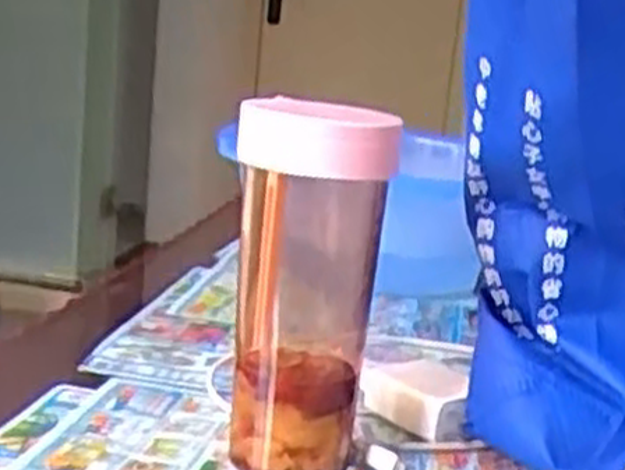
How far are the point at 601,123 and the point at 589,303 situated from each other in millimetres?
126

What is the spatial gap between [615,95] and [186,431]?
0.999ft

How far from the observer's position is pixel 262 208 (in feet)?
1.89

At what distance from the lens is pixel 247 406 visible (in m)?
0.58

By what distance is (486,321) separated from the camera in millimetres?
652

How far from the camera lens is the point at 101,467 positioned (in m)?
0.58

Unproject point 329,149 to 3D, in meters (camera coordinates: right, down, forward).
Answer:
(0.009, -0.041, 0.541)

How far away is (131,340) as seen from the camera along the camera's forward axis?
31.28 inches

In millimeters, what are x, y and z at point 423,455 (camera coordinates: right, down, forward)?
(64, 128, 628)

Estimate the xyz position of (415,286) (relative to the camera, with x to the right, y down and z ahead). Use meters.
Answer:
(0.090, 0.045, 0.960)

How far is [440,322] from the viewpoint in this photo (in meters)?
0.93

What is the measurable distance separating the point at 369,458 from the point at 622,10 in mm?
273

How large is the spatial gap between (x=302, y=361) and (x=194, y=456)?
8.0 cm

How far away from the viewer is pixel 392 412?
26.67 inches

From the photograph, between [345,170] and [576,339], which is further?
[576,339]

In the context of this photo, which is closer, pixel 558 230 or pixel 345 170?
pixel 345 170

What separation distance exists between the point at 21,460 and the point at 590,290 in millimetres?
330

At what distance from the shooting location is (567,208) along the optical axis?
599 mm

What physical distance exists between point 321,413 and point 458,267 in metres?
0.40

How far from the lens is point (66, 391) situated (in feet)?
2.24
